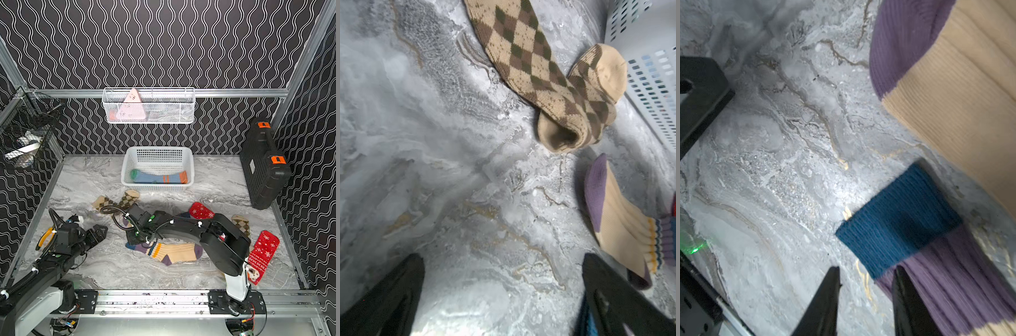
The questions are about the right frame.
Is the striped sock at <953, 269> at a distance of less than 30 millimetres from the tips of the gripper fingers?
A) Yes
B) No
B) No
